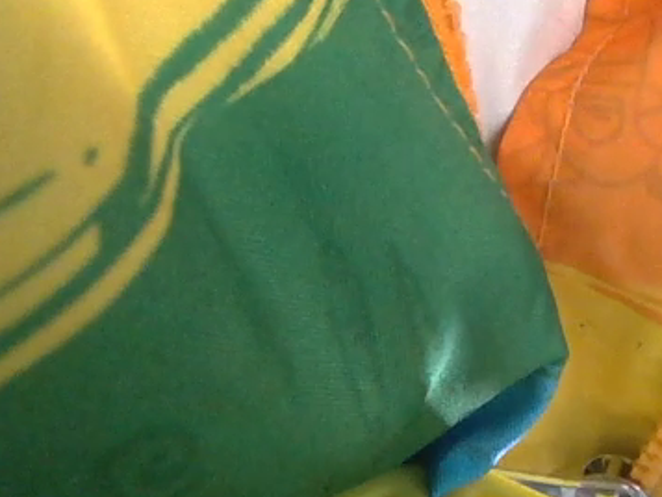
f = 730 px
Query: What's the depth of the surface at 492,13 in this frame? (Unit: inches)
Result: 3.1 inches
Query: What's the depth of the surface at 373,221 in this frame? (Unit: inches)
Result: 2.4 inches
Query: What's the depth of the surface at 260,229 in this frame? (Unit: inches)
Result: 2.2 inches
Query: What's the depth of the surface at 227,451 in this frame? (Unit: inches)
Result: 2.4 inches
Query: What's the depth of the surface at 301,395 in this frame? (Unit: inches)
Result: 2.4 inches
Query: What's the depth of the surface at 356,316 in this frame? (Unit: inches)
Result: 2.5 inches
